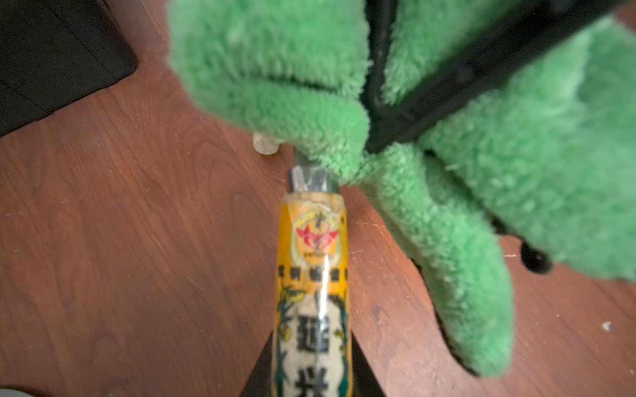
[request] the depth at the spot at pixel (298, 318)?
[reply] 5.4 centimeters
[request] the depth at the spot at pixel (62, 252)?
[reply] 18.9 centimeters
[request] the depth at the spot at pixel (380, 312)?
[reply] 16.9 centimeters
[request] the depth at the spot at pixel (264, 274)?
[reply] 17.9 centimeters
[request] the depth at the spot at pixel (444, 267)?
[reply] 6.1 centimeters
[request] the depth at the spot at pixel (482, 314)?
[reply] 6.1 centimeters
